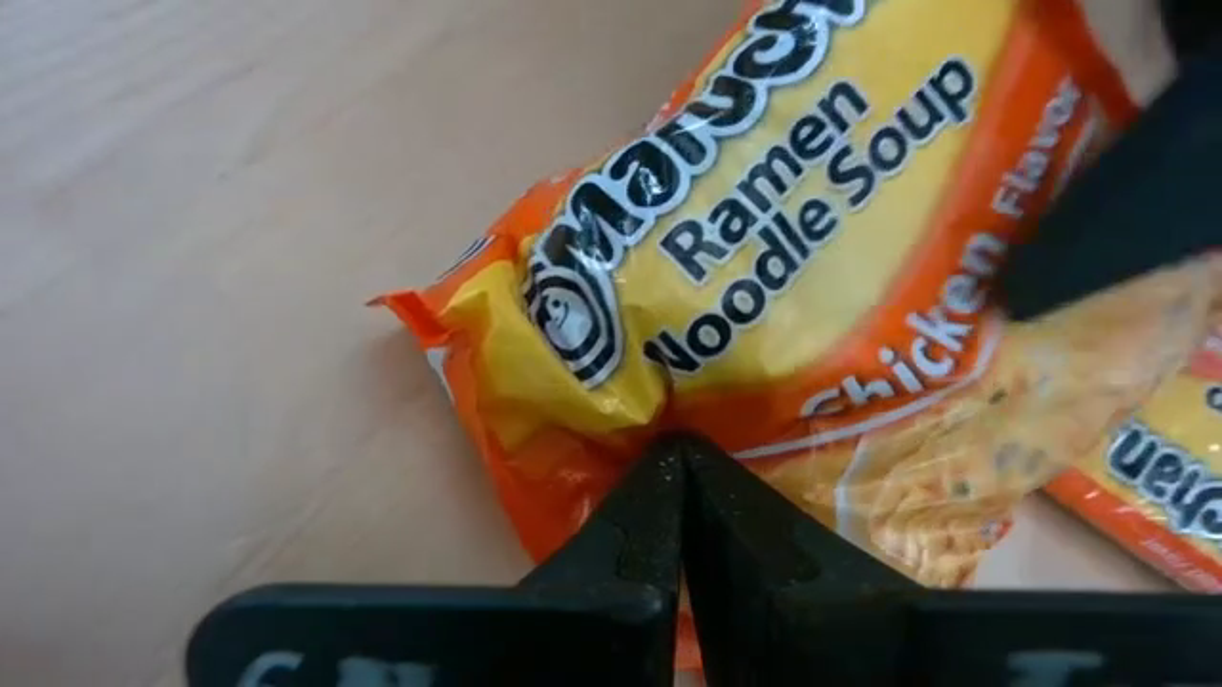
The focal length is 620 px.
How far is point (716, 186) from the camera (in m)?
0.093
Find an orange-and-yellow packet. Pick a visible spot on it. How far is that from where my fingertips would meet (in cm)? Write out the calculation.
Where the fingertips would meet: at (674, 458), depth ~ 11.0 cm
Orange-and-yellow packet: at (722, 287), depth ~ 9.3 cm
Ahead = object depth - fingertip depth = 9.3 - 11.0 = -1.7 cm
Right of the fingertips ~ 0.6 cm
Down from the fingertips ~ -2.9 cm
Straight-line distance = sqrt(ahead**2 + right**2 + down**2) = sqrt((-1.7)**2 + 0.6**2 + (-2.9)**2) = 3.4 cm
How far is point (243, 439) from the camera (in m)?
0.092
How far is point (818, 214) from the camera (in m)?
0.094
